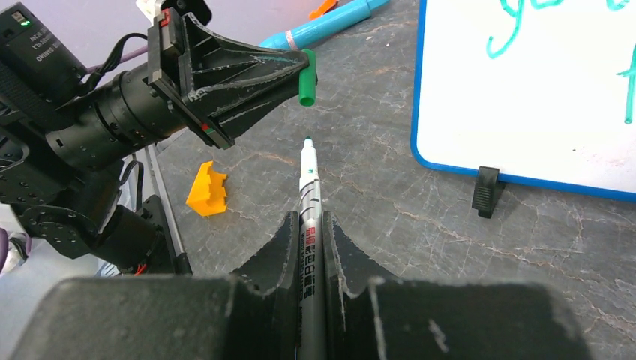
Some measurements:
From where the picture was taken, the spot at pixel (x=455, y=58) is about 24 cm away.
From the viewpoint of this photo, the spot at pixel (x=539, y=262) is 21 cm away.
The spot at pixel (x=623, y=234) lies at roughly 20 cm from the camera.
Measured point to point, the spot at pixel (x=187, y=184) and the spot at pixel (x=455, y=58) are 39 cm apart.
Looking at the spot at pixel (x=231, y=28) and the spot at pixel (x=70, y=203), the one further back is the spot at pixel (x=231, y=28).
The distance from the spot at pixel (x=58, y=157) to the spot at pixel (x=231, y=28) is 44 cm.
The spot at pixel (x=187, y=184) has a depth from the camera of 48 cm.
